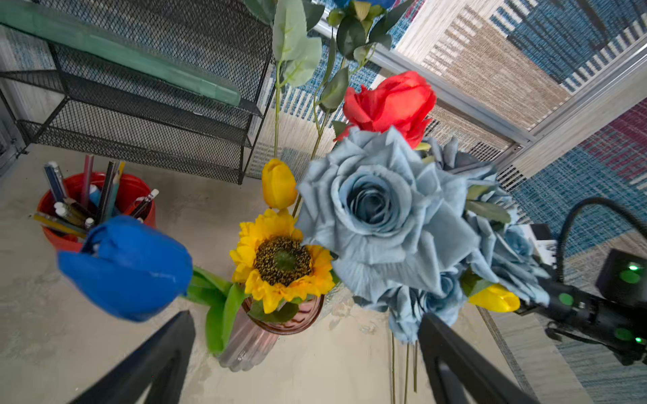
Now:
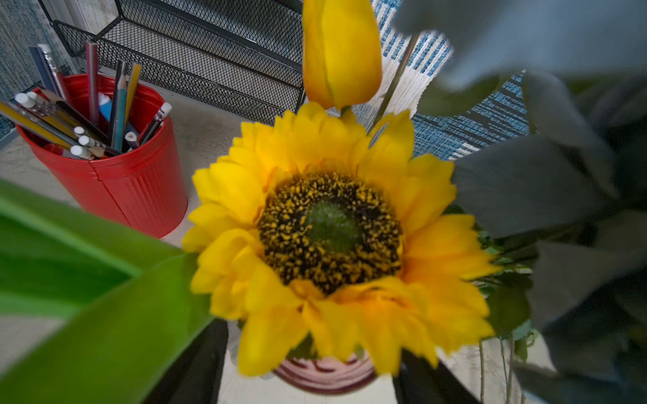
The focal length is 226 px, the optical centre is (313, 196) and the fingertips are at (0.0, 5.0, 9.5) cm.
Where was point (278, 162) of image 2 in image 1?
[258, 237]
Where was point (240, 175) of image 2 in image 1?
[247, 249]
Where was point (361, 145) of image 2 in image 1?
[292, 225]
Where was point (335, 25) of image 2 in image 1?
[276, 186]
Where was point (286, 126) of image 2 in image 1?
[260, 221]
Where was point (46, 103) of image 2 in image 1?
[67, 207]
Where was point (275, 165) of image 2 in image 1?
[257, 238]
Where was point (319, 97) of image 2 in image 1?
[271, 205]
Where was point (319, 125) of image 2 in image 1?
[274, 220]
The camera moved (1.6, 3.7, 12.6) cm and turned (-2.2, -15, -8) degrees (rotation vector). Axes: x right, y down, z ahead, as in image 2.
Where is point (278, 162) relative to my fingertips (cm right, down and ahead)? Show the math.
Same point in image 1: (258, 237)
Lens distortion: small, but non-square pixels can throw off triangulation
Estimated depth: about 8.9 cm
Right of the camera = (x - centre x) * depth / focal length = (278 - 313) * 8.9 / 226 = -1.4 cm
Down from the camera = (y - centre y) * depth / focal length = (162 - 196) * 8.9 / 226 = -1.3 cm
Offset = (right, down, depth) - fingertips = (-1.4, -1.3, 8.9) - (0.0, 5.0, 9.5) = (-1.4, -6.3, -0.6) cm
Between the fingers? no
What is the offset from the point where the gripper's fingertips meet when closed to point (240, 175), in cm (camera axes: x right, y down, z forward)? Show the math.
Same point in image 1: (247, 249)
Lens distortion: small
Corrected for the turn = (247, 249) rotated by (2.2, 15, 8) degrees = (302, 233)
Disparity in x = 302 - 240 = 62 px
Pixels from centre = 302 - 313 = -11 px
Depth = (focal length * move right - pixels from centre * move ahead) / disparity = (226 * 1.6 - (-11) * 12.6) / 62 = (361.6 - (-138.6)) / 62 = 500.2 / 62 = 8.1 cm
Right of the camera = (x - centre x) * depth / focal length = (240 - 313) * 8.1 / 226 = -2.6 cm
Down from the camera = (y - centre y) * depth / focal length = (175 - 196) * 8.1 / 226 = -0.8 cm
Offset = (right, down, depth) - fingertips = (-2.6, -0.8, 8.1) - (0.0, 5.0, 9.5) = (-2.6, -5.8, -1.4) cm
Between the fingers? no
